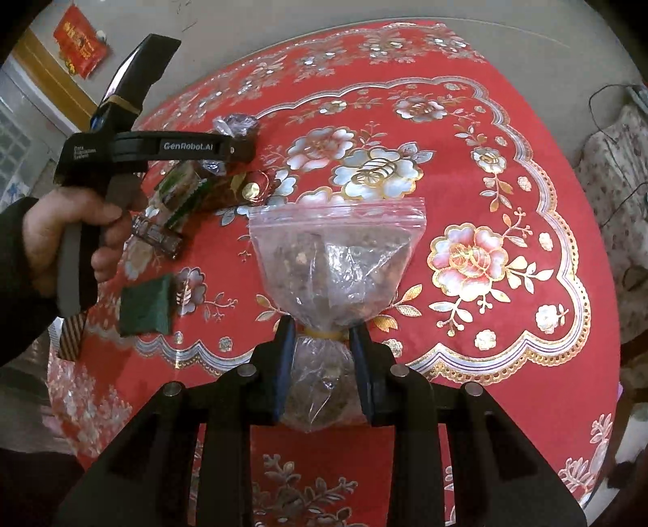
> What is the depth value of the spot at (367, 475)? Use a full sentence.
From the viewpoint of this photo, the spot at (367, 475) is 9.5cm away.
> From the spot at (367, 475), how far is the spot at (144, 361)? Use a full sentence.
A straight line from the spot at (367, 475) to the spot at (144, 361) would be 19.5cm long.
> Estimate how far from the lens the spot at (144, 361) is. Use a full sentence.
In camera coordinates, the spot at (144, 361) has a depth of 16.7cm.
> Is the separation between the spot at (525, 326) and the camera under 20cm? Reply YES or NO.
YES
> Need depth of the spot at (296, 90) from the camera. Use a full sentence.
From the lens, the spot at (296, 90) is about 24.7cm away.
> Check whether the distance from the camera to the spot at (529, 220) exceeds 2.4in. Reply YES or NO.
YES
